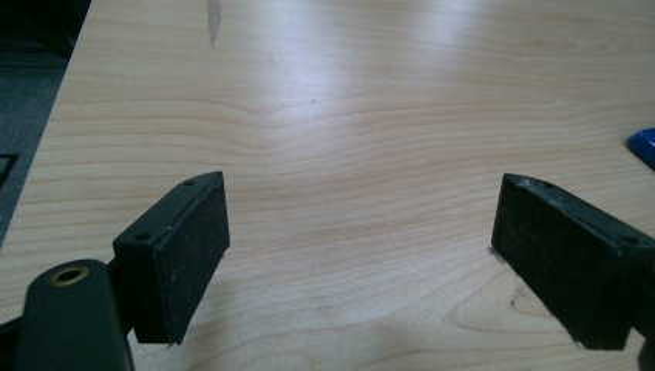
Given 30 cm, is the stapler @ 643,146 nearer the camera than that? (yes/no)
Yes.

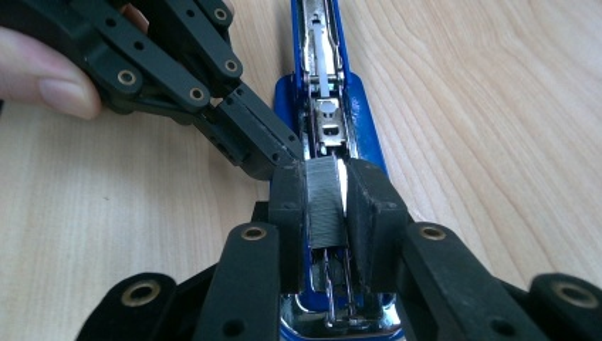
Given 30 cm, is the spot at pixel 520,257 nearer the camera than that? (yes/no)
Yes.

